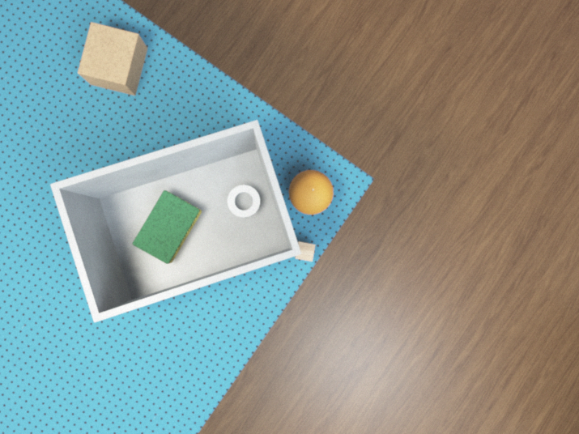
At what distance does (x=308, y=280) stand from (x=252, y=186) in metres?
0.871

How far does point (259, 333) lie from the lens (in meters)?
0.878

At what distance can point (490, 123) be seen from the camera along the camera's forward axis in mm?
1755

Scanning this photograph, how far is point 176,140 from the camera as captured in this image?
34.97 inches

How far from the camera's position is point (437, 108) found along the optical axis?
175.1cm

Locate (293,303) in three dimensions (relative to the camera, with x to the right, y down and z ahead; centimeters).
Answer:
(1.4, 28.9, 170.0)

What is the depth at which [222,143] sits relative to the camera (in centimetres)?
75.9

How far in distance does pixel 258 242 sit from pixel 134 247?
0.213 m

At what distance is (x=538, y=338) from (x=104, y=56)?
1.611m

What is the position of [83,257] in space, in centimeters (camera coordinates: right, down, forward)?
(-28.8, 5.6, 71.7)

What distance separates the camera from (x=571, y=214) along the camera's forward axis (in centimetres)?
175.0

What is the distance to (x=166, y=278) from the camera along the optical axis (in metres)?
0.873

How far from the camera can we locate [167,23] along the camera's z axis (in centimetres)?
173.0

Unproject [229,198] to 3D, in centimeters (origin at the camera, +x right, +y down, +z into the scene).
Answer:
(-10.2, -3.1, 86.5)

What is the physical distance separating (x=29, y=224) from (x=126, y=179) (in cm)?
21.9

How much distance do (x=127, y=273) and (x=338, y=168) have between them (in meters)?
0.406

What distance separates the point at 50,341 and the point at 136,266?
18.9cm

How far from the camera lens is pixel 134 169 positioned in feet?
2.438
